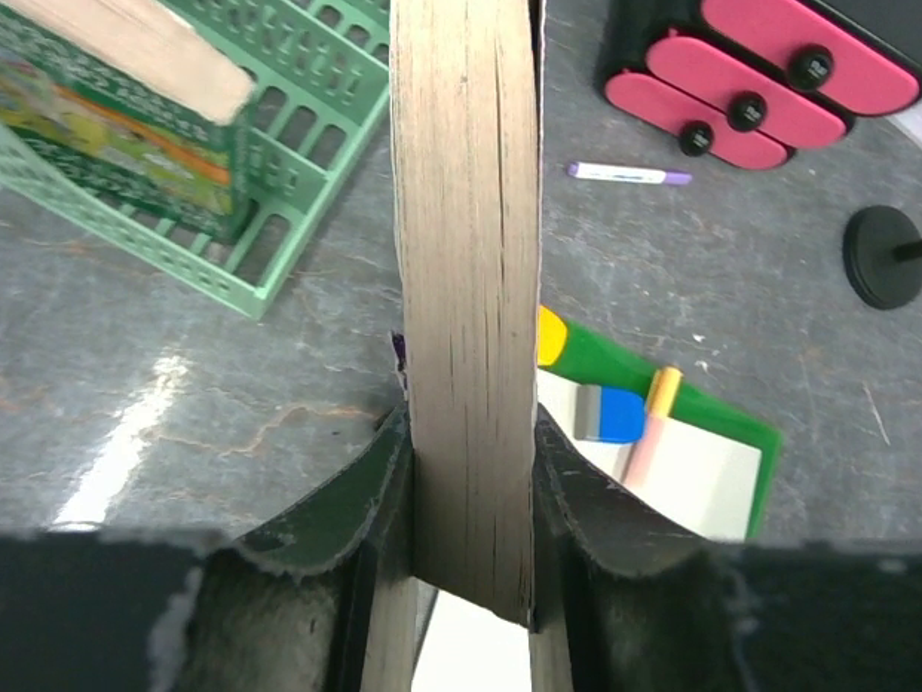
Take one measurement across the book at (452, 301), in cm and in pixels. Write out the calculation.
Actual size ~ 2.4 cm
Opposite edges: (404, 301), (538, 301)
Apparent size = 538 - 404 = 134 px
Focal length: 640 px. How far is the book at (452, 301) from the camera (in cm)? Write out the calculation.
Distance from the camera = focal length * actual size / apparent size = 640 * 2.4 / 134 = 11.5 cm
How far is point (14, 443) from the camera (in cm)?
37.5
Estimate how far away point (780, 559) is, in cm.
3.4
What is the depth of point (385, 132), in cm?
48.0
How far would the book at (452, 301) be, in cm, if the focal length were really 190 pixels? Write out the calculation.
Distance from the camera = focal length * actual size / apparent size = 190 * 2.4 / 134 = 3.4 cm
